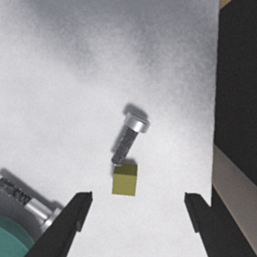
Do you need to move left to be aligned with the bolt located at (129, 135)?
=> Yes.
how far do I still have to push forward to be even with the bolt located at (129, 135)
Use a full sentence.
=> Only counting the approach direction, the bolt located at (129, 135) is forward of the fingertip plane by 4.8in.
